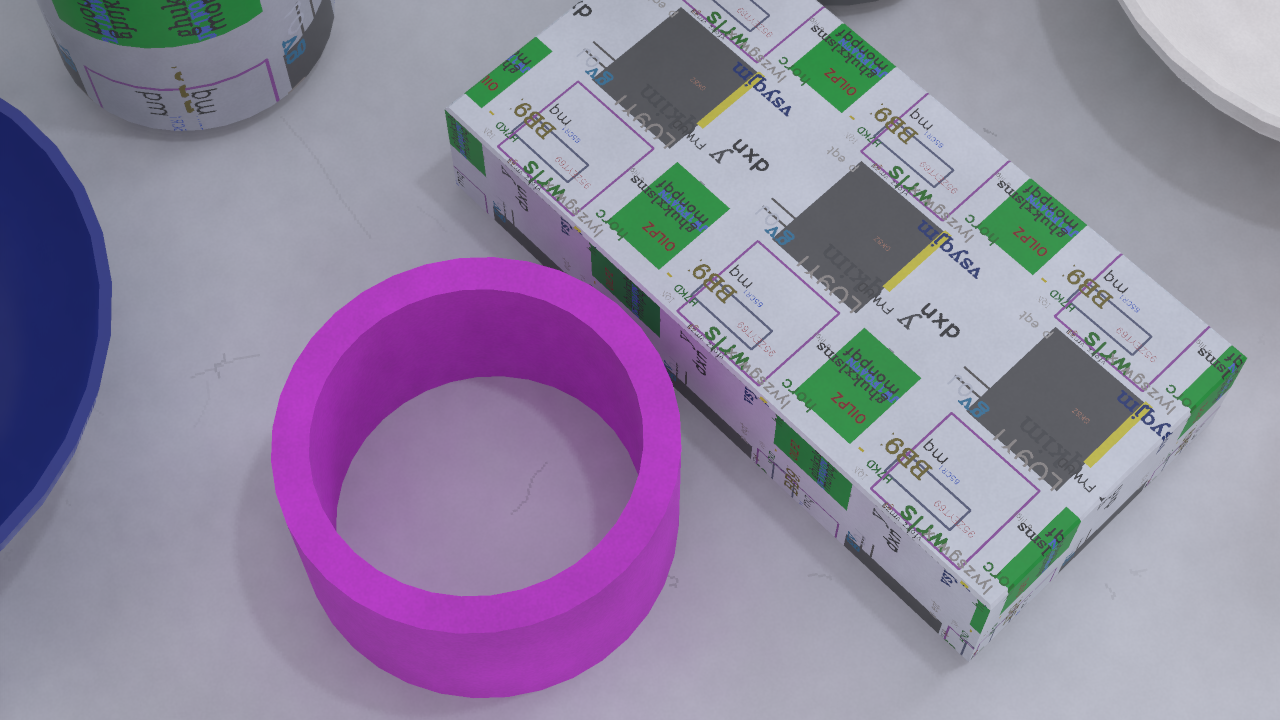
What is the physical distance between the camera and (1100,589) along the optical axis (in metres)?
0.534

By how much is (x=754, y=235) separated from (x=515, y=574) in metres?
0.101

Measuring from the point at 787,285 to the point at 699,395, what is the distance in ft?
0.128

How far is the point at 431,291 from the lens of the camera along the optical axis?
1.691 ft

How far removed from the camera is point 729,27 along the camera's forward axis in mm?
558

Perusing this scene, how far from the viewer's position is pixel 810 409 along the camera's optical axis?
1.680ft

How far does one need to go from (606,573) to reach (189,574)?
0.376 feet

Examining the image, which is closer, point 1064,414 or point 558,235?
point 1064,414

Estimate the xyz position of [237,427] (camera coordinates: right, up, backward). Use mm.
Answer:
(-101, -17, -553)

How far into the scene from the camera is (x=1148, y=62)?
23.58 inches

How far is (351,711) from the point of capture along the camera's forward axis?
1.710 feet

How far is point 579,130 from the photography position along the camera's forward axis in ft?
1.788

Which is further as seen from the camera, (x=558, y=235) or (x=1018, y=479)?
(x=558, y=235)

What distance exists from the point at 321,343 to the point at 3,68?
154mm

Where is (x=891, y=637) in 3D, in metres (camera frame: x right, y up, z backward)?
(0.060, -0.067, -0.529)

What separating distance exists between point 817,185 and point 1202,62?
4.77 inches

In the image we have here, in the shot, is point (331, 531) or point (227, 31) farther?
point (227, 31)

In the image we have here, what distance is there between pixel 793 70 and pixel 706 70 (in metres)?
0.022

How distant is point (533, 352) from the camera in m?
0.543

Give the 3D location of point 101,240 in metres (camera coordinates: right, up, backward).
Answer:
(-0.129, 0.029, -0.525)

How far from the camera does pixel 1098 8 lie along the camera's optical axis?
0.607 meters
